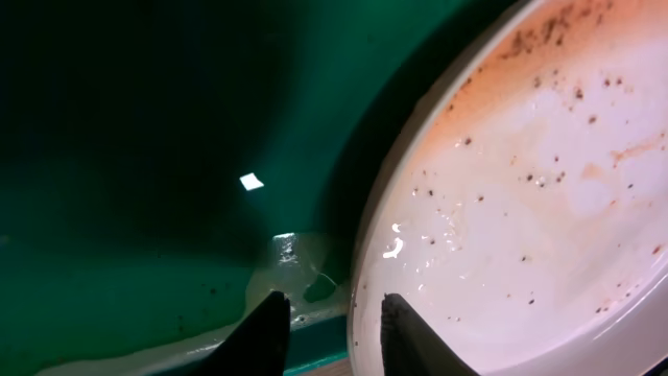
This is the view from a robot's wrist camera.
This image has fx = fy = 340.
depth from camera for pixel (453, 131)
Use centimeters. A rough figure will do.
It's roughly 10 cm from the lens.
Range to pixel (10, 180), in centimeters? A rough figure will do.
Depth: 7 cm.
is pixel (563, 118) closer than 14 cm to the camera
Yes.
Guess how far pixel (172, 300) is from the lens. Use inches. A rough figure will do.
Depth: 4 in.
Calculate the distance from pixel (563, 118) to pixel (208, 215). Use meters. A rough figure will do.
It's about 0.11 m.
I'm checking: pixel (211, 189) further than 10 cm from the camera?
No.
